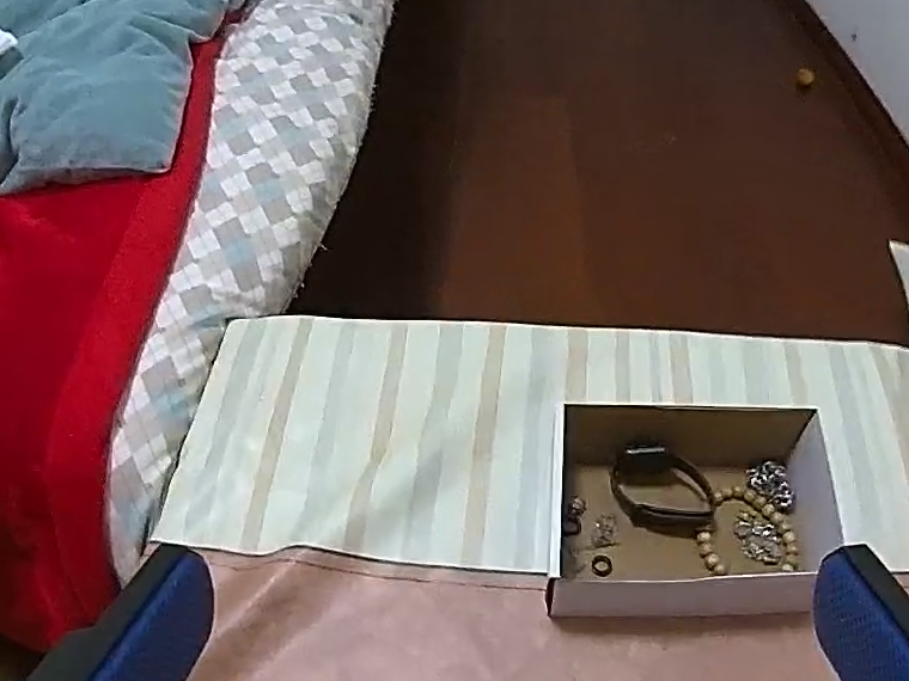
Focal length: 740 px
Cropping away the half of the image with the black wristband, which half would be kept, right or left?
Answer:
Left
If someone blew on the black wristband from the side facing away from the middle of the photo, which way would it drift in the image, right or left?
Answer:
Left
